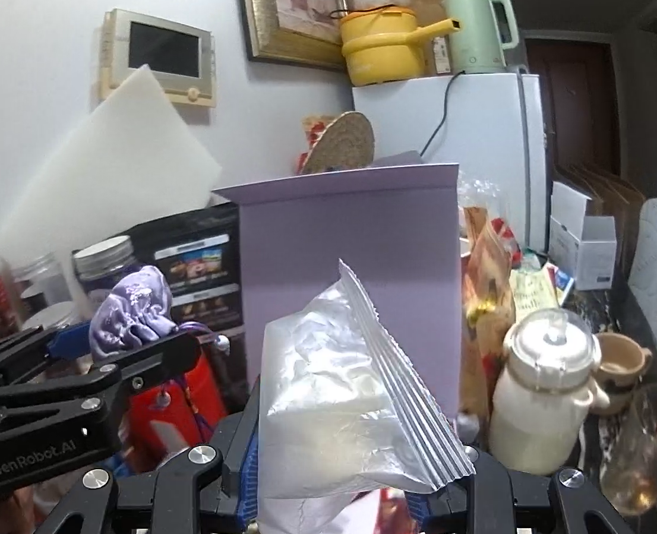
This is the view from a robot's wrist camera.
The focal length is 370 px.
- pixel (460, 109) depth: 83.1 cm
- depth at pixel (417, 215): 33.0 cm
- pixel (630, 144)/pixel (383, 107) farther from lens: pixel (630, 144)
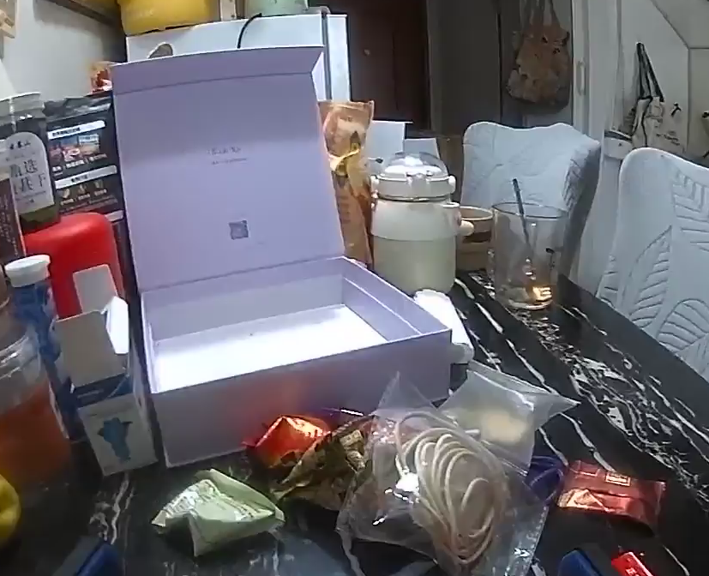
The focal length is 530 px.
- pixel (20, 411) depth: 27.6 cm
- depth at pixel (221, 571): 24.3 cm
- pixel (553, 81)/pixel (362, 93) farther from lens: pixel (362, 93)
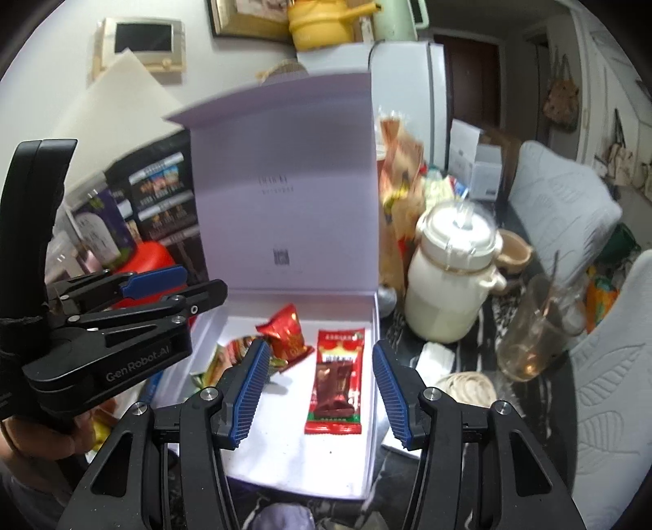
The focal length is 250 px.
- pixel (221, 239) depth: 29.6 cm
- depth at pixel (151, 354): 8.2 cm
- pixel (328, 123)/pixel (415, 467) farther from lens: pixel (328, 123)
